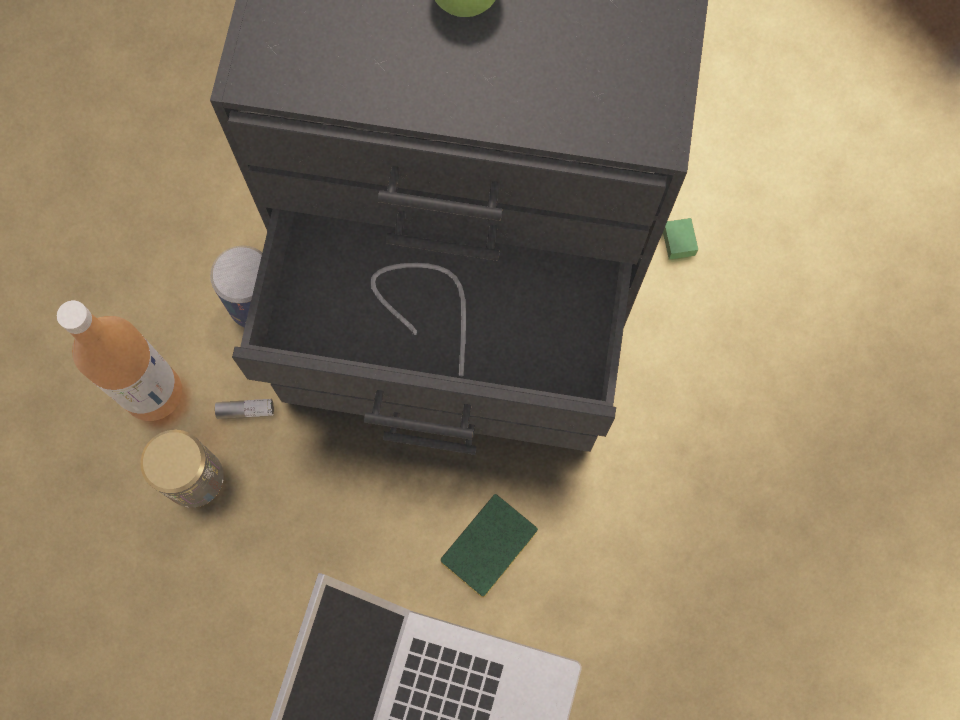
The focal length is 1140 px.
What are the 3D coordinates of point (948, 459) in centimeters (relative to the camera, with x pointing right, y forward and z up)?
(58.4, 142.0, -12.4)

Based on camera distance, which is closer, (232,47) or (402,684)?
(232,47)

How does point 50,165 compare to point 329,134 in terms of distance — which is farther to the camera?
point 50,165

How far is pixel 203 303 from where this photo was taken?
57.97 inches

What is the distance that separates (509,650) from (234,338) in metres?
0.522

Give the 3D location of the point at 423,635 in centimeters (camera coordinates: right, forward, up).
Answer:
(-6.7, 134.3, -32.5)

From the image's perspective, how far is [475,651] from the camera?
1338 mm

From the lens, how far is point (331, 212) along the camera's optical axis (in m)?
1.164

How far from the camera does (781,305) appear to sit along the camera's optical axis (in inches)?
58.14

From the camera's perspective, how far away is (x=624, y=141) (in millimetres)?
989

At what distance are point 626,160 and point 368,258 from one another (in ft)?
1.258

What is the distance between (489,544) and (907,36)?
0.921 metres

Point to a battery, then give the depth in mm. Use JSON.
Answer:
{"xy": [244, 408], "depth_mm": 1412}

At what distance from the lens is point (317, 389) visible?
48.01 inches

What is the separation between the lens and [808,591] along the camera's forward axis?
54.04 inches

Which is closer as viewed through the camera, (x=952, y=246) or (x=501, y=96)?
(x=501, y=96)

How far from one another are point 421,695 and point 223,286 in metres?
0.535

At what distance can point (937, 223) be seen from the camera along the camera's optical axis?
151.1 centimetres
